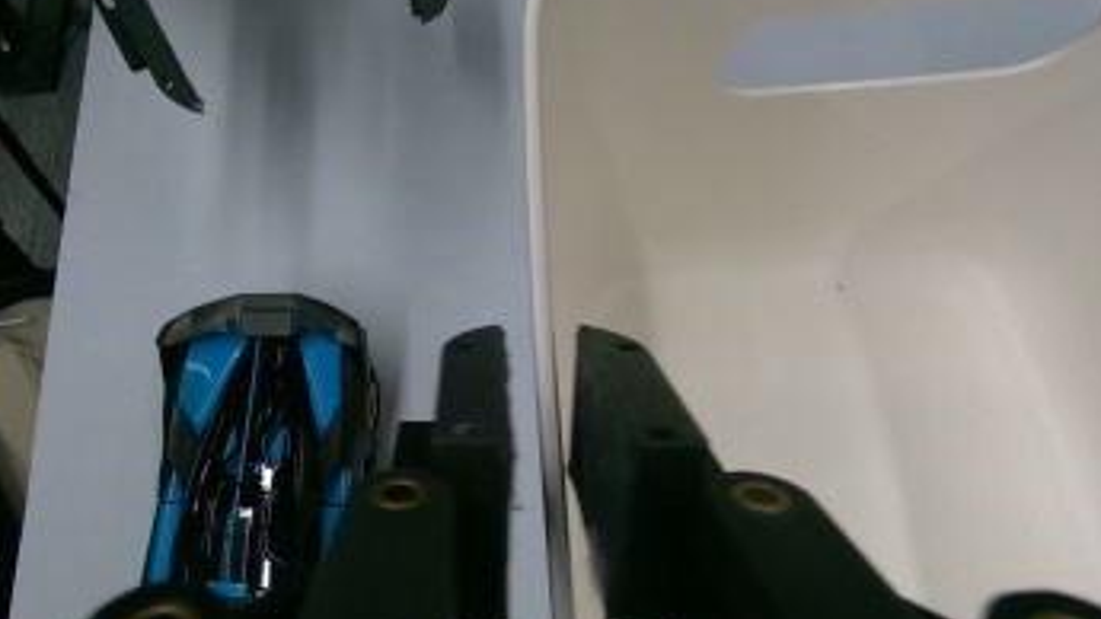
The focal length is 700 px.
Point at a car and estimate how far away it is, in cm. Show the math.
Pixel: (256, 441)
Edge pixels: (163, 441), (370, 454)
Span in the image = sqrt((370 - 163)^2 + (454 - 441)^2) = 207 px
Actual span: about 6.4 cm
Depth = focal length * actual span / span in the image = 700 * 6.4 / 207 = 21.6 cm
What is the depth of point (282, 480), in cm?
20.5
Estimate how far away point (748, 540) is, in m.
0.061
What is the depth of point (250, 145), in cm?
28.3
